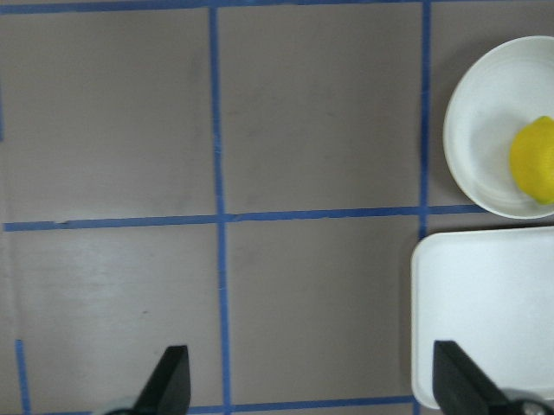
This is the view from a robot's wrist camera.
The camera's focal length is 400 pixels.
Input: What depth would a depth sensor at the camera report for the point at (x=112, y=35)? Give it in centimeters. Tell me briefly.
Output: Somewhere near 44.0 centimetres.
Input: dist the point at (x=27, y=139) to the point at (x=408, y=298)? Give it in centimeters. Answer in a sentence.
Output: My estimate is 48.2 centimetres.
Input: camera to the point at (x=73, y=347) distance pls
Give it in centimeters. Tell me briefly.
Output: 48.3 centimetres from the camera.
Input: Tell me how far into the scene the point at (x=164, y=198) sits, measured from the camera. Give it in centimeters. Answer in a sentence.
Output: It's about 46.4 centimetres away.
